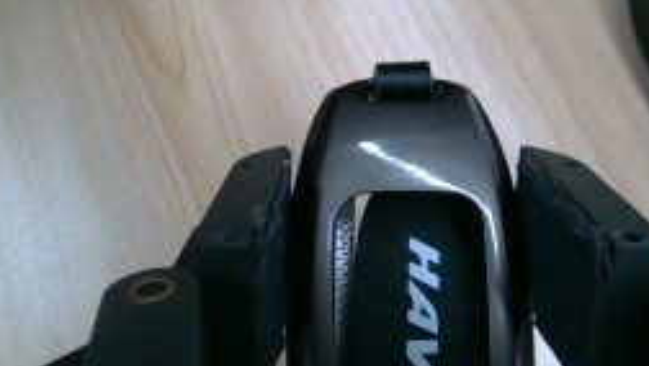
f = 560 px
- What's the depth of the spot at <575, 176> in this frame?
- 3.3 inches
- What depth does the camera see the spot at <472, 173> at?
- 3.5 inches
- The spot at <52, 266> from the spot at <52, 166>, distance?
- 1.5 inches
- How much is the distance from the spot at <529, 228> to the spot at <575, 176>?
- 0.4 inches
